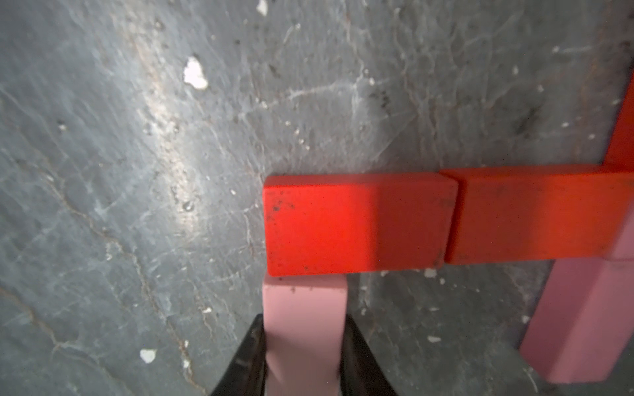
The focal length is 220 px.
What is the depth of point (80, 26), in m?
0.063
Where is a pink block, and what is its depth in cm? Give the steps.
Pixel: (302, 301)
Edges: (266, 335), (342, 335)
Apparent span = 342 - 266 = 76 px
Physical span ≈ 2.8 cm
Distance from the camera = focal length * physical span / apparent span = 220 * 2.8 / 76 = 8.1 cm
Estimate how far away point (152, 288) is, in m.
0.091
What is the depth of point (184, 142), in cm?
7.5
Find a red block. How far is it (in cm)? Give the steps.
Pixel: (344, 223)
Edges: (265, 226), (451, 218)
Apparent span = sqrt((451 - 265)^2 + (226 - 218)^2) = 186 px
Physical span ≈ 6.0 cm
Distance from the camera = focal length * physical span / apparent span = 220 * 6.0 / 186 = 7.1 cm
